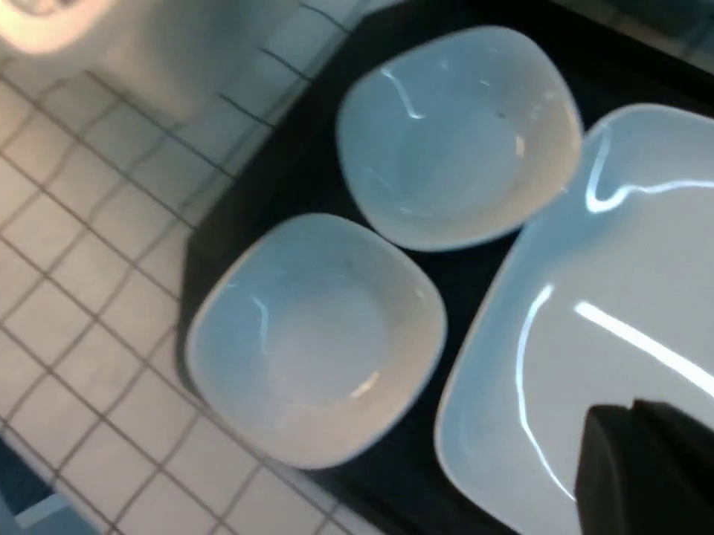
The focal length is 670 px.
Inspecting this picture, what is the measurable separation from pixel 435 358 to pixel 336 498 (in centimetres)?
9.4

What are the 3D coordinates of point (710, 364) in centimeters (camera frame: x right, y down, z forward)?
(17.8, 4.9, 33.4)

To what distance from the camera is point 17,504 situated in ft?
1.958

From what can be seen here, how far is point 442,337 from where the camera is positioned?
344mm

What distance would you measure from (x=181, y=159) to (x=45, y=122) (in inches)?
4.18

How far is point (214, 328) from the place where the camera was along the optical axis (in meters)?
0.374

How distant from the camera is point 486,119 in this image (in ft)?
1.294

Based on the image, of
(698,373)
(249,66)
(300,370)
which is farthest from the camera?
(249,66)

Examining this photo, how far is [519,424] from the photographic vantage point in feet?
1.134

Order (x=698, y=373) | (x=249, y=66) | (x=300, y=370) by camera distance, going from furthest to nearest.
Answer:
(x=249, y=66)
(x=300, y=370)
(x=698, y=373)

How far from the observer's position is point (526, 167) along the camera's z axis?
0.377 metres

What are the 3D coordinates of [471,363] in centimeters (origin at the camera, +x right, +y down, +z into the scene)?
(6.0, 5.1, 35.2)

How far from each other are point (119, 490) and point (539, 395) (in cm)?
24.0

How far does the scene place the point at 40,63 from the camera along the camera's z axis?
0.308 metres

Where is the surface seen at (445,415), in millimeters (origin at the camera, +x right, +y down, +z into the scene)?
(45, 76, 341)

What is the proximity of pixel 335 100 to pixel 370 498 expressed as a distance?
22.4cm

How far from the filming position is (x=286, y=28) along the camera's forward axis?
44.8 centimetres

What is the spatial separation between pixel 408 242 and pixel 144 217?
17.5 cm

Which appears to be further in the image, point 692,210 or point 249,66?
point 249,66

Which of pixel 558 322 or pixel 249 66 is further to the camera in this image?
pixel 249 66

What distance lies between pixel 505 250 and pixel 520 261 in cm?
1.4

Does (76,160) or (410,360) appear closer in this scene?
(410,360)

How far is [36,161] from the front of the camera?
460 millimetres
